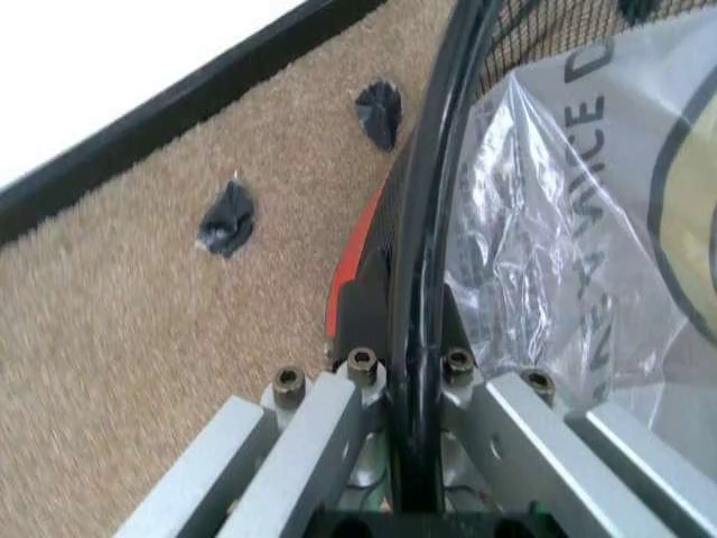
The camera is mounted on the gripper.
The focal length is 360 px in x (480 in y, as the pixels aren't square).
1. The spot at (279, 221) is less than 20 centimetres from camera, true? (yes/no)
No.
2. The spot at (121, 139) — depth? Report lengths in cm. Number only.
32.7
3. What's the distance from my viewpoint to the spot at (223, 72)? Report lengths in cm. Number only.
34.2
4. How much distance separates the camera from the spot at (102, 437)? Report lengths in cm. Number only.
33.3
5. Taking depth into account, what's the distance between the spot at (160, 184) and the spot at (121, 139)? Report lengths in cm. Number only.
4.7
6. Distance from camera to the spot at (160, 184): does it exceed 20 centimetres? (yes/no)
Yes.
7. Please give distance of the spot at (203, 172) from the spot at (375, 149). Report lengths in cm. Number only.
18.0
